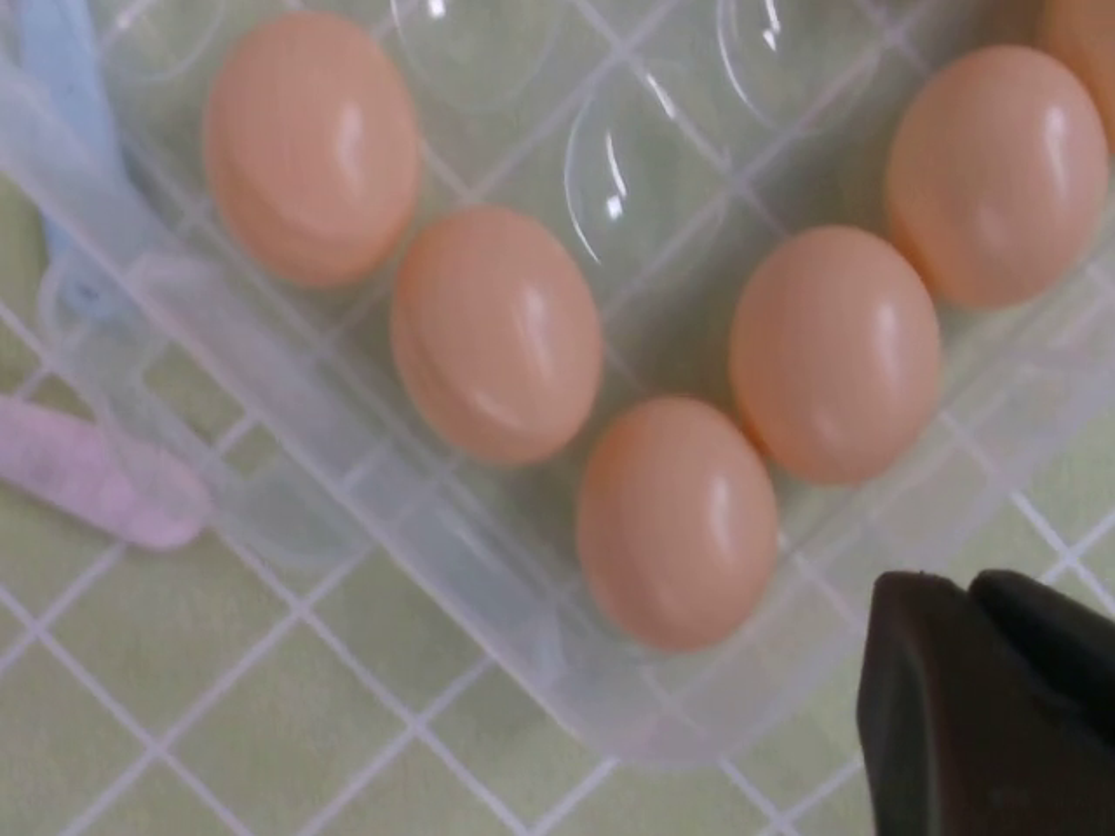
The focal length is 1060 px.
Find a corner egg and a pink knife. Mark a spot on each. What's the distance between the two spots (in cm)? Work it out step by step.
Corner egg: at (676, 521), depth: about 22.2 cm
Pink knife: at (103, 479), depth: about 27.1 cm
Offset across the image: about 14.1 cm
Depth offset = 27.1 - 22.2 = 4.9 cm
Total distance = sqrt(offset across the image^2 + depth offset^2) = sqrt(14.1^2 + 4.9^2) = 14.9 cm
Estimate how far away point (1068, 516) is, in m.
0.271
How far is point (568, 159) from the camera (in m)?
0.261
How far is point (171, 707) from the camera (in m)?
0.280
